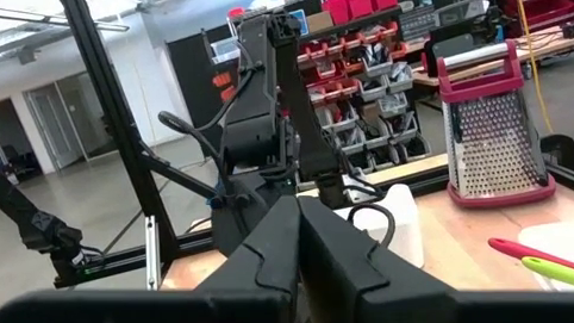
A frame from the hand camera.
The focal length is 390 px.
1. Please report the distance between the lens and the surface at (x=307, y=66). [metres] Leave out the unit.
2.263
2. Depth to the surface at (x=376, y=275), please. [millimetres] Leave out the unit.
64
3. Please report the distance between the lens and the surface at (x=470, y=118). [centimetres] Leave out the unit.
63.3
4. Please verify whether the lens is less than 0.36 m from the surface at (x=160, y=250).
No
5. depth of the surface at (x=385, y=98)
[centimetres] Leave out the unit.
231.6
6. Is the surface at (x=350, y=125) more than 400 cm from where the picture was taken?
No
